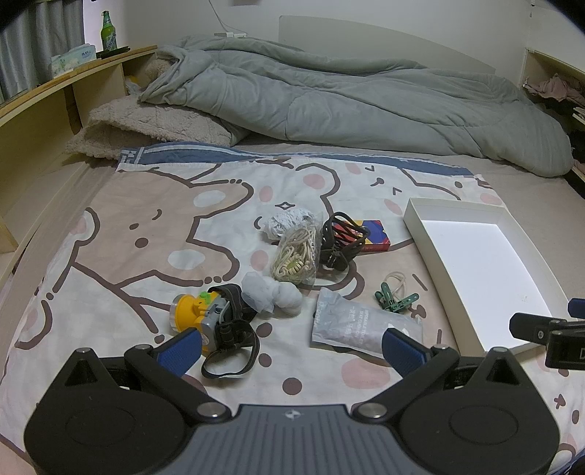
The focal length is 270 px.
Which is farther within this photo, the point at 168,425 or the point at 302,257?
the point at 302,257

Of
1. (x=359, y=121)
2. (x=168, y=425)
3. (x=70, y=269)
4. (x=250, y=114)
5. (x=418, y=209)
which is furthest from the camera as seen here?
(x=359, y=121)

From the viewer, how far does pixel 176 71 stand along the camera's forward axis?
511 mm

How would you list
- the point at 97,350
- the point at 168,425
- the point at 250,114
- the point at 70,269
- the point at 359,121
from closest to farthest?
the point at 168,425
the point at 97,350
the point at 70,269
the point at 250,114
the point at 359,121

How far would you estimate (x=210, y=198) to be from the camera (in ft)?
1.705

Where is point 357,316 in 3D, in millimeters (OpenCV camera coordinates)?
(78, 60, 319)

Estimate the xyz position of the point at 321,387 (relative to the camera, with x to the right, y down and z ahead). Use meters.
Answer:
(0.032, 0.132, 0.279)

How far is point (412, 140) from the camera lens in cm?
71.7

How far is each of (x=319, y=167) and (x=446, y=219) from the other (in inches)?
11.75

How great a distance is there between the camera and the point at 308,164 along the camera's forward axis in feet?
1.889

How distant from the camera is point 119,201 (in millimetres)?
469

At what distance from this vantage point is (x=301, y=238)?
364 millimetres

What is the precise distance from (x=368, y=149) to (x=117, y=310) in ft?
2.441

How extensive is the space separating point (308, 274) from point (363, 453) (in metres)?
0.297

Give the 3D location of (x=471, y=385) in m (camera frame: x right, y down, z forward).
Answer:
(0.053, 0.035, 0.063)

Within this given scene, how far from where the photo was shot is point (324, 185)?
1.790ft

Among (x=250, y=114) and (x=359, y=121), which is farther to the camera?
(x=359, y=121)

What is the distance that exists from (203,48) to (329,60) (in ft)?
1.511

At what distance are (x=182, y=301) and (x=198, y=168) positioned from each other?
1.272ft

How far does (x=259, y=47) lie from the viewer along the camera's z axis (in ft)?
2.357

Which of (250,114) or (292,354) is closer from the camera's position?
(292,354)

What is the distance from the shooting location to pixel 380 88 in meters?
0.727

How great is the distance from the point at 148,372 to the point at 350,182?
21.76 inches
